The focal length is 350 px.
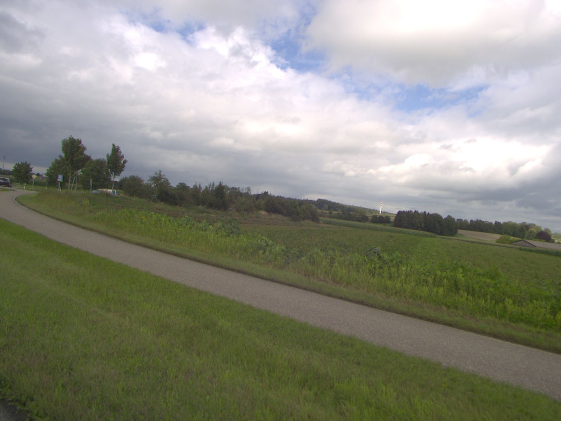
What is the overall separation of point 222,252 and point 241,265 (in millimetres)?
2259

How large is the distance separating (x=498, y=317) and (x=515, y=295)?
3.55ft

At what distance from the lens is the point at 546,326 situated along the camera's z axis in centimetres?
661

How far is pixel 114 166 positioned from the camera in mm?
52139

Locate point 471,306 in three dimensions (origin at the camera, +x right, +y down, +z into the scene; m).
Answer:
(4.26, 2.06, 7.41)

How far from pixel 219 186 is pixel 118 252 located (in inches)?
2598

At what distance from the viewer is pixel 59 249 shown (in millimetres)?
8963

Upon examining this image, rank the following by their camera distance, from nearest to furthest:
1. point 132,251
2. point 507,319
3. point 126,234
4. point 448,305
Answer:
point 507,319, point 448,305, point 132,251, point 126,234

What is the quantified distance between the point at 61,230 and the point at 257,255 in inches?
313

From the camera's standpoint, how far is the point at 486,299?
7.46 metres

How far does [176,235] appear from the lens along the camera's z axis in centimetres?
1529

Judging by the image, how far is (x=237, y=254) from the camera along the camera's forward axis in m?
11.8

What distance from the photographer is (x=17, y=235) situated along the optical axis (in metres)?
10.4

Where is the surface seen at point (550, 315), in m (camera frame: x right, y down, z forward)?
(5.80, 2.17, 7.03)

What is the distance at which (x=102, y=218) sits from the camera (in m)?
18.4

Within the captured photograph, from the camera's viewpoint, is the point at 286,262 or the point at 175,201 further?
the point at 175,201

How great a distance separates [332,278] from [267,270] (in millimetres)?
1818

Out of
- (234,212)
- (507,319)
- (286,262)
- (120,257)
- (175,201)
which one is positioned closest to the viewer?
(507,319)

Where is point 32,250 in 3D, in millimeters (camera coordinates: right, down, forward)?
(-5752, 909, 8396)

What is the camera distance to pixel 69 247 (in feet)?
30.8

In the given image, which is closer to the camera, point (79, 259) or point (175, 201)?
point (79, 259)

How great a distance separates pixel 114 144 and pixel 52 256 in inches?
1947
